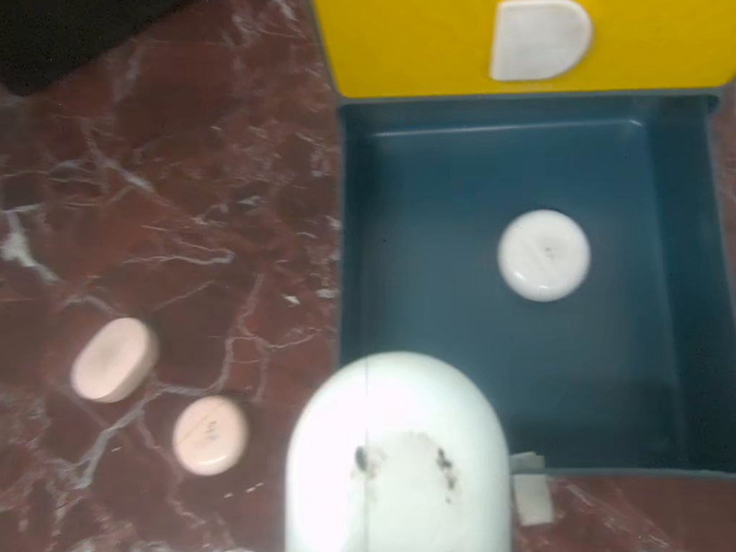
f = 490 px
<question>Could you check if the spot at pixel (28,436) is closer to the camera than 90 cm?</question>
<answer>yes</answer>
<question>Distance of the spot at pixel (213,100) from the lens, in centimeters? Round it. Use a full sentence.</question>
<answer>The distance from the camera to the spot at pixel (213,100) is 47 cm.</answer>
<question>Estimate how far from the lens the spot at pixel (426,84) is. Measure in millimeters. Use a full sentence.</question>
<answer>The spot at pixel (426,84) is at a depth of 237 mm.</answer>
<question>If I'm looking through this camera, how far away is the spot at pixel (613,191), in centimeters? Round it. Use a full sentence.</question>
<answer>The z-distance from the camera to the spot at pixel (613,191) is 29 cm.</answer>
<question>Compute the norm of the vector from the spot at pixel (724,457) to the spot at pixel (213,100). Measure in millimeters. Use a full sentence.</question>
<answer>The distance from the spot at pixel (724,457) to the spot at pixel (213,100) is 458 mm.</answer>
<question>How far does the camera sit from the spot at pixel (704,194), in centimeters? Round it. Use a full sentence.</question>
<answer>Along the camera's viewing axis, the spot at pixel (704,194) is 23 cm out.</answer>
